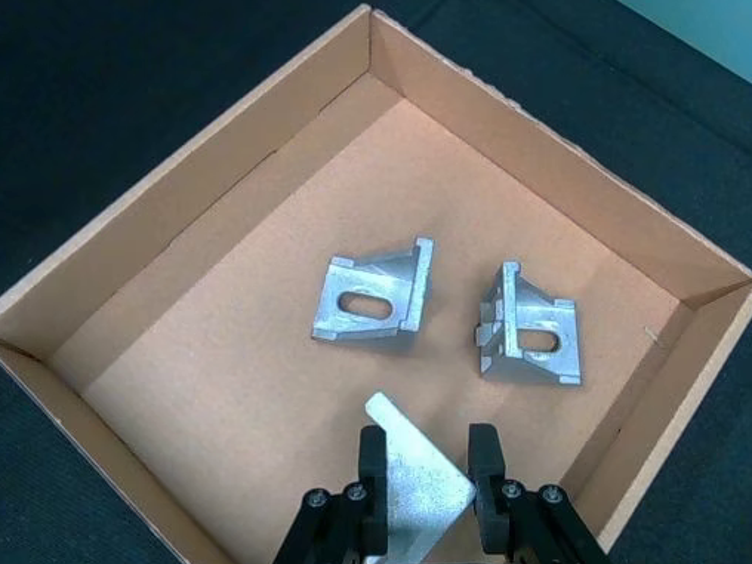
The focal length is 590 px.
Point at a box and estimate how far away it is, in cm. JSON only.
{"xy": [156, 336], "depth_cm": 23.2}
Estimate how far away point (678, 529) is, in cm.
21.7
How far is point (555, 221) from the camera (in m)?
0.264
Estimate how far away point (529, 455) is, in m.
0.221
